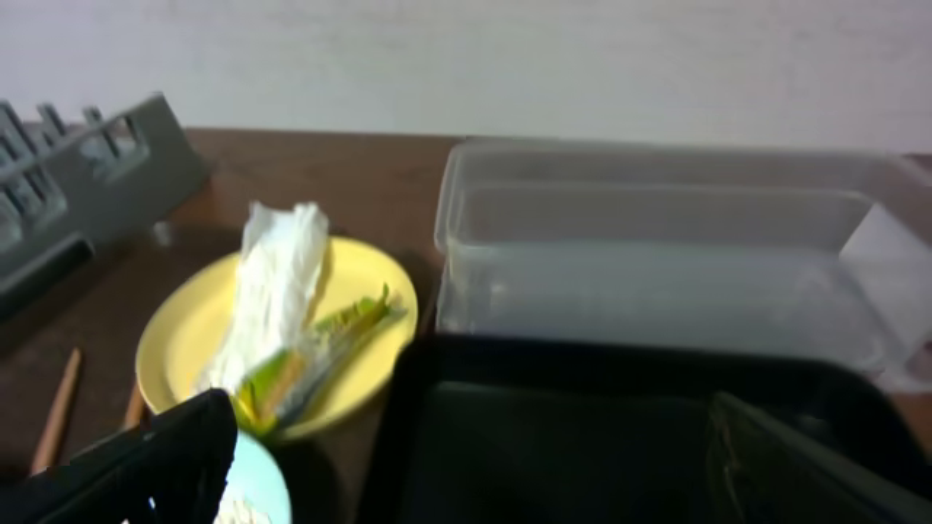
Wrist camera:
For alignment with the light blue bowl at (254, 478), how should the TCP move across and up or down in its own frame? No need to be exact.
left: 99 mm / down: 116 mm
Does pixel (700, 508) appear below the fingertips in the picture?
yes
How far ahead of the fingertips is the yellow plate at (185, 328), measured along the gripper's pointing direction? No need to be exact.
about 215 mm
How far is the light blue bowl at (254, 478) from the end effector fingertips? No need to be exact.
about 175 mm
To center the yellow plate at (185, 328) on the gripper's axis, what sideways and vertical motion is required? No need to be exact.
left: 201 mm / down: 115 mm
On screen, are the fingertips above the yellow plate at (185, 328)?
no
